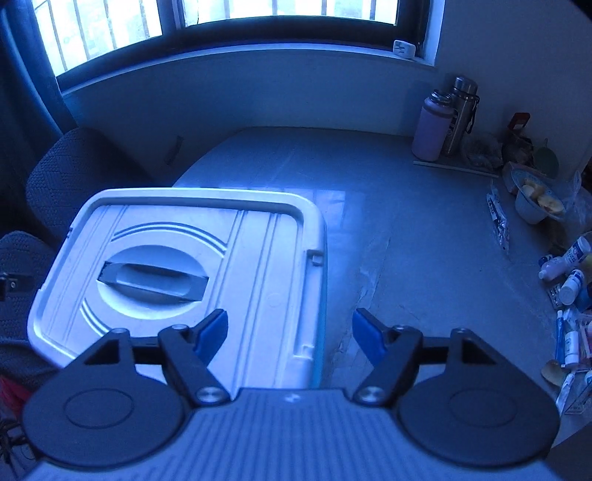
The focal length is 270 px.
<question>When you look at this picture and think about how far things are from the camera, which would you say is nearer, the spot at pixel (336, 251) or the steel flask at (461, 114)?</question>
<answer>the spot at pixel (336, 251)</answer>
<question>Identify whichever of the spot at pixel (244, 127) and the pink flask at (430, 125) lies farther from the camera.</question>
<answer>the spot at pixel (244, 127)</answer>
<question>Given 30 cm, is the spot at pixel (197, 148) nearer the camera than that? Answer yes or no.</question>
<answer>no</answer>
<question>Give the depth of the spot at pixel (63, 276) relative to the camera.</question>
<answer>24.4 cm</answer>
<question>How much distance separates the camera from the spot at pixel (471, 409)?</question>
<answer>4.2 cm</answer>
